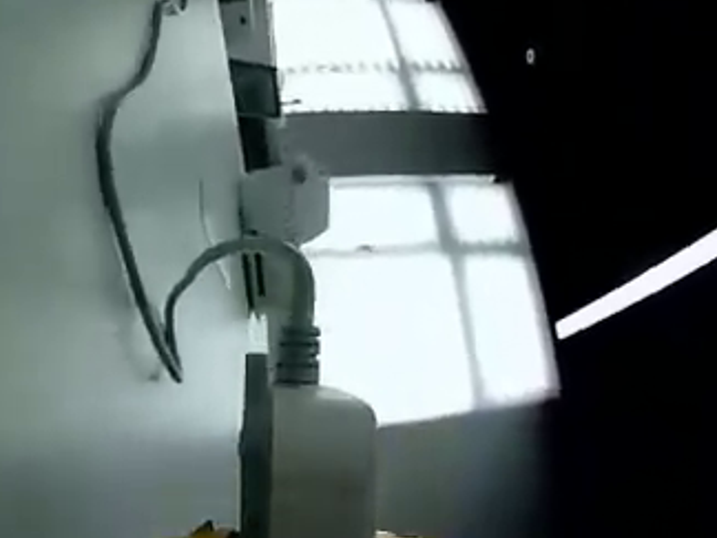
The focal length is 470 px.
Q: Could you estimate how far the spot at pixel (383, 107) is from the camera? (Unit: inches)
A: 141.5 in, roughly.
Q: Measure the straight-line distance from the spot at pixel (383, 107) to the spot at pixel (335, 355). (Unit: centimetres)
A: Roughly 201.0 cm.
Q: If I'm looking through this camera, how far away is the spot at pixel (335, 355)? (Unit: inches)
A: About 112.1 in from the camera.
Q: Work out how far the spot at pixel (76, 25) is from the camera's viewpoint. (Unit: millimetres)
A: Approximately 177 mm.
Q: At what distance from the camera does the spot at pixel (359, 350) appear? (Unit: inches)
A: Looks like 113.3 in.
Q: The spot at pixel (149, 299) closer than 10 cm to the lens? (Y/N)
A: N
